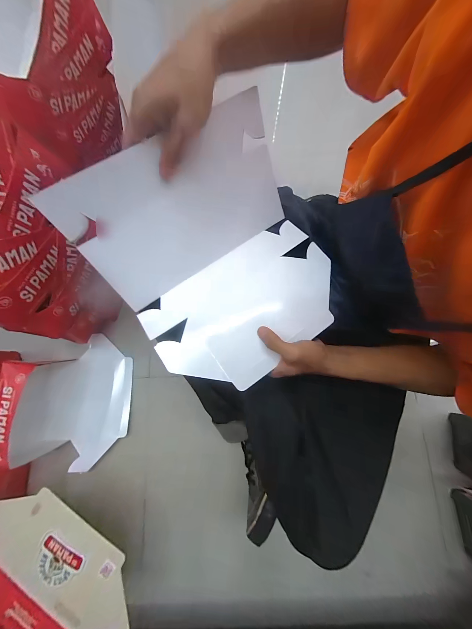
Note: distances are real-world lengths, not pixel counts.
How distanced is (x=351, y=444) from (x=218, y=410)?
0.830 feet

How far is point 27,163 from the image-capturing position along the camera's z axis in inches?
10.83

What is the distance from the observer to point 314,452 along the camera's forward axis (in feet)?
1.246

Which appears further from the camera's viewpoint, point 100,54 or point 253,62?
point 100,54

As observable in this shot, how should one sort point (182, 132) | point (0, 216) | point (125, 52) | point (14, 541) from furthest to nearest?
point (125, 52), point (14, 541), point (0, 216), point (182, 132)

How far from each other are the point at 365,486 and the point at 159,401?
0.420m

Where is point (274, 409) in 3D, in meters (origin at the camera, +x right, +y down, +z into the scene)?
(0.081, 0.200, 0.453)

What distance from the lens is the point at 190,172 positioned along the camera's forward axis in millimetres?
284

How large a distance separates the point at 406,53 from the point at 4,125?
1.356 feet

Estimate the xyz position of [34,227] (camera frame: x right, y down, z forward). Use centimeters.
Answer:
(-27.4, -11.8, 29.3)

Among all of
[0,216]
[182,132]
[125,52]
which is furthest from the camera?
[125,52]

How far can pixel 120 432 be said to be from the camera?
463 mm

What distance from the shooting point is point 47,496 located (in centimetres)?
34.1

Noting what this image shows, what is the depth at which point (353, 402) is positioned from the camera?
1.506ft

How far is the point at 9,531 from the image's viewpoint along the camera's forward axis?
32.4 centimetres

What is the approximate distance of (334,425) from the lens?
0.425m

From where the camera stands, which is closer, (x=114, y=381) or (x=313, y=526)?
(x=313, y=526)

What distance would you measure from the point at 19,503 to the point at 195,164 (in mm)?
572

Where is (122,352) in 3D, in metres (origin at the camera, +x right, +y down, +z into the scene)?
(-0.268, 0.089, 0.511)

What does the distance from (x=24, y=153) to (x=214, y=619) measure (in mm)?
768

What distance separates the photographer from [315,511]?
0.941 ft

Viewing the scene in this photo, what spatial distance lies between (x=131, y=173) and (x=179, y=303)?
16.7cm

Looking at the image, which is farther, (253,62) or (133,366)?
(133,366)
